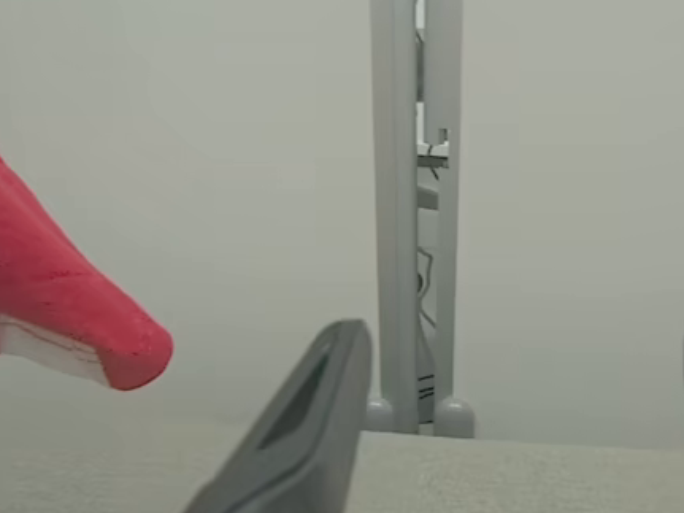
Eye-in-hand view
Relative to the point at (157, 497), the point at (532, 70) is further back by 239mm.
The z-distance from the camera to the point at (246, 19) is 688mm.
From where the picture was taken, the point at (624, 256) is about 666mm away.
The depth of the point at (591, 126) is 644mm.
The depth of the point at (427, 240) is 714mm.
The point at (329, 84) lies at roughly 688mm from the camera.
